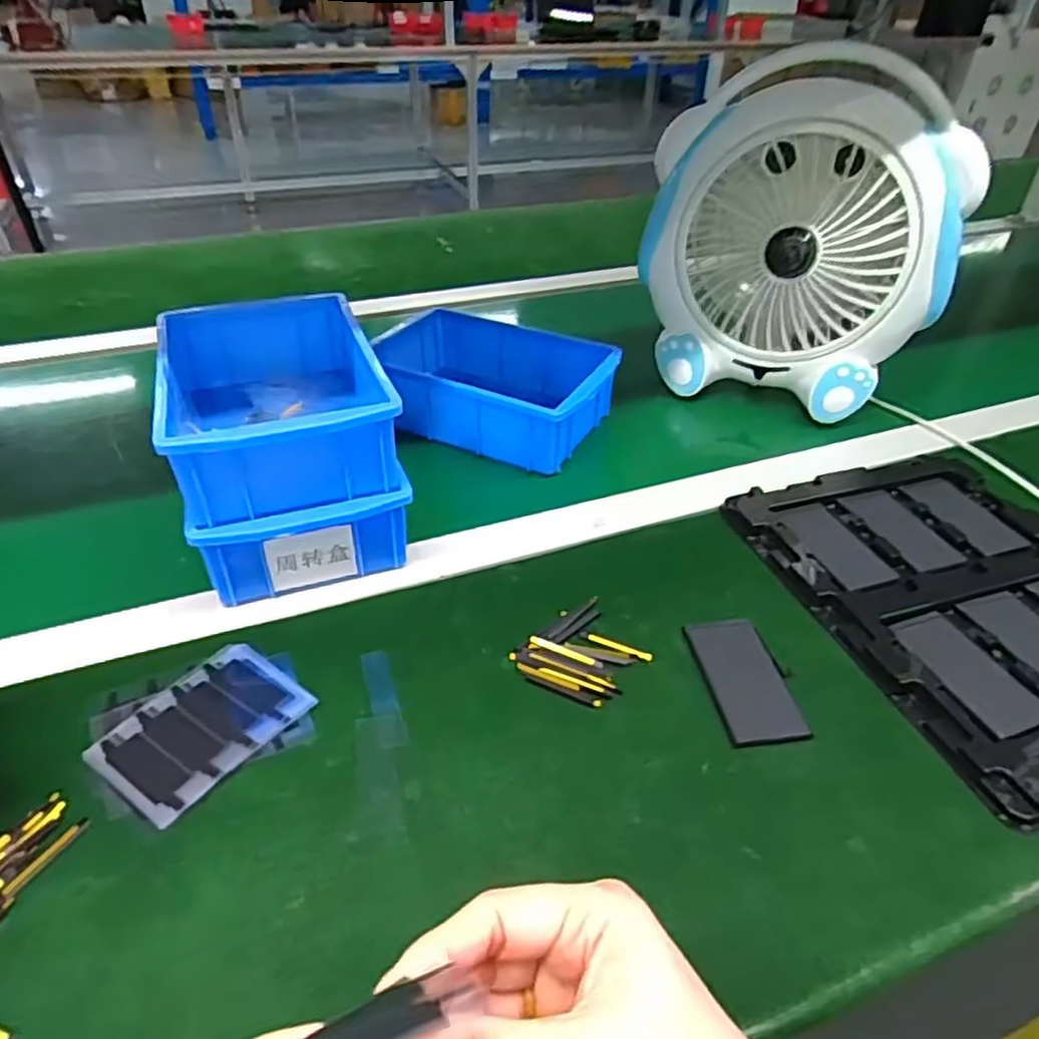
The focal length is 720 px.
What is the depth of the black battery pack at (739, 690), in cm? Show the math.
Edges: (714, 621), (774, 744)
Physical size: about 8.1 cm
Size in the image = sqrt((774 - 714)^2 + (744 - 621)^2) = 137 px
Distance = focal length * physical size / size in the image = 720 * 8.1 / 137 = 42.6 cm
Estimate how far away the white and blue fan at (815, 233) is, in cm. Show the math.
Edges: (822, 41), (822, 425)
Physical size: about 33.8 cm
Size in the image = 425 - 41 = 384 px
Distance = focal length * physical size / size in the image = 720 * 33.8 / 384 = 63.4 cm
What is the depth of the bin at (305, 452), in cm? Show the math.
Edges: (153, 410), (401, 410)
Physical size: about 16.8 cm
Size in the image = 401 - 153 = 248 px
Distance = focal length * physical size / size in the image = 720 * 16.8 / 248 = 48.8 cm
